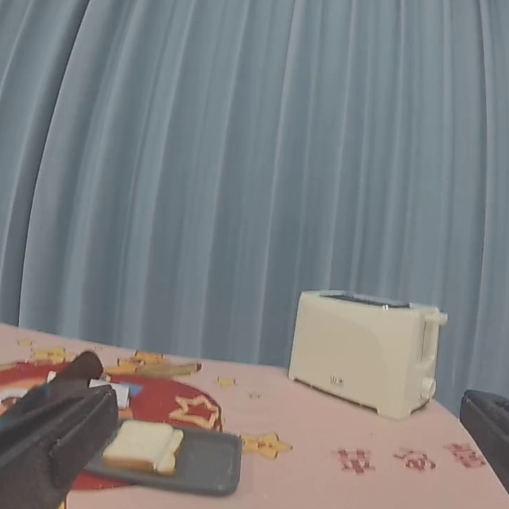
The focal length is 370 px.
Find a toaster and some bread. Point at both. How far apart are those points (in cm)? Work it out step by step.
Toaster: pixel (370, 351), depth: about 52.3 cm
Bread: pixel (143, 446), depth: about 30.1 cm
Gap across the image: about 25.8 cm
Depth gap = 52.3 - 30.1 = 22.2 cm
Distance = sqrt(gap across the image^2 + depth gap^2) = sqrt(25.8^2 + 22.2^2) = 34.0 cm
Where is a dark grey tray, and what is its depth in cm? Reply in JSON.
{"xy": [209, 457], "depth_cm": 32.9}
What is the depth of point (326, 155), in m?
1.24
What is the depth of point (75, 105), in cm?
115.0
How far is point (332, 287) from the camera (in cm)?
119.2
